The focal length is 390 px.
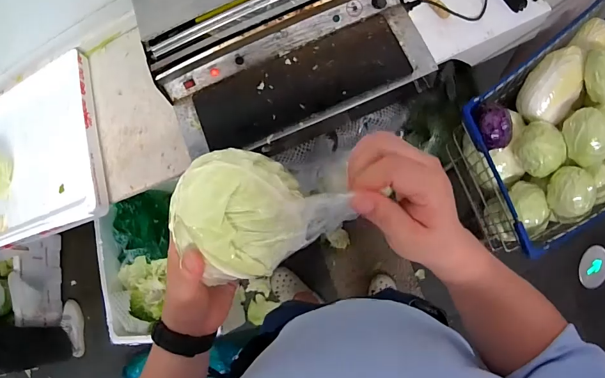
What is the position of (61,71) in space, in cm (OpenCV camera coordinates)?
(-62.3, -29.6, 85.0)

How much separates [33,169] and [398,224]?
934mm

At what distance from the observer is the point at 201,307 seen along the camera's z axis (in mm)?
361

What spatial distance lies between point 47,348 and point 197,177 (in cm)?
136.3

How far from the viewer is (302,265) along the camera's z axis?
145.0cm

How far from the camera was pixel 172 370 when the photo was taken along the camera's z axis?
357 millimetres

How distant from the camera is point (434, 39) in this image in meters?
0.747

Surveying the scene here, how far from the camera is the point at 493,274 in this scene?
32.2 cm

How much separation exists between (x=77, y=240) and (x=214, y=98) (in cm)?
139.7

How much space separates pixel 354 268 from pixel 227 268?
117.7cm

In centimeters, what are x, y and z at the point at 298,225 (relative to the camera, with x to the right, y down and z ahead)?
(-0.3, 3.1, 33.5)

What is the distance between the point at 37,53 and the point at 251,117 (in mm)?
702

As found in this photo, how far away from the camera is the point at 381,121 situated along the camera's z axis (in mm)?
1187

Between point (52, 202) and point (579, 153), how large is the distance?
1.197m

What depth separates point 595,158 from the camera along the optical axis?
2.223 ft

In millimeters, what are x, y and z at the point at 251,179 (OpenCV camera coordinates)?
(-41, -8, 315)

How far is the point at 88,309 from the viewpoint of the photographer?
1.577 metres

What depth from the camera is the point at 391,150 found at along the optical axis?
28.0cm
